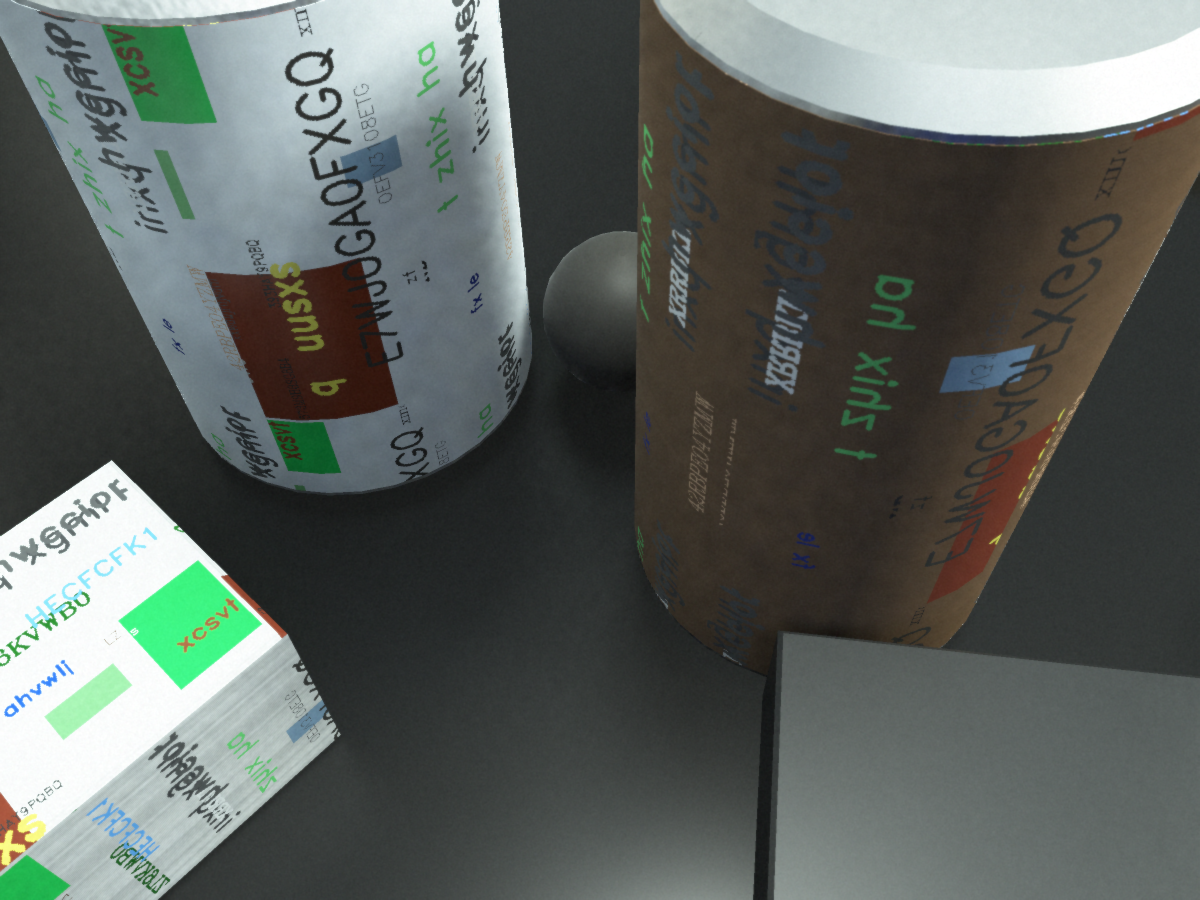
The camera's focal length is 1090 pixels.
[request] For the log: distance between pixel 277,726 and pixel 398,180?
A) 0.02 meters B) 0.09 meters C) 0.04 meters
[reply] B
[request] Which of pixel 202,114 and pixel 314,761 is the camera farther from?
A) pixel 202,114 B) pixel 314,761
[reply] B
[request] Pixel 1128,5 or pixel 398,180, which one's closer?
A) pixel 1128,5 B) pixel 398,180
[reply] A
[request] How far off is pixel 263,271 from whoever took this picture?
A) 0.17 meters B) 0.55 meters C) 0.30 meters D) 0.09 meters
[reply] A
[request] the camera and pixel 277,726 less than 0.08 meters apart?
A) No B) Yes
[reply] A
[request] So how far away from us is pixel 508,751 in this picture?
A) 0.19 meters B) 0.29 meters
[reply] A
